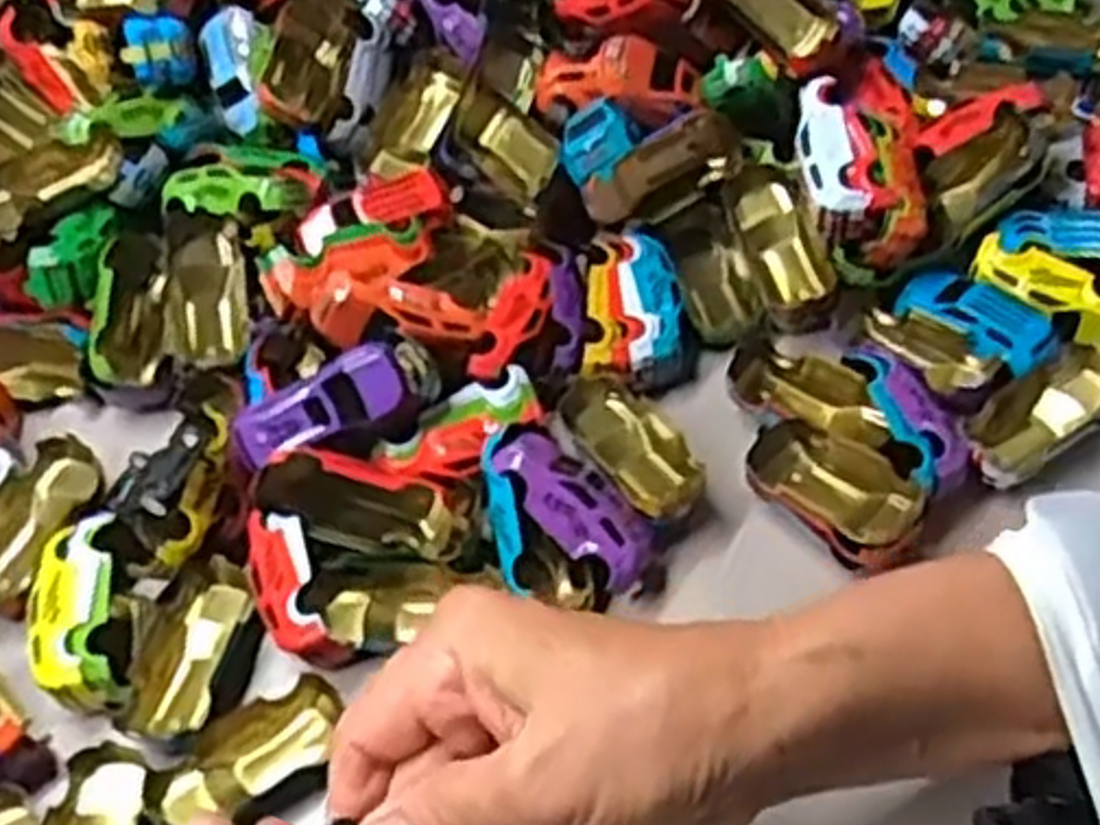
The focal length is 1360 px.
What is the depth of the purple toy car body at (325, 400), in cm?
46.4
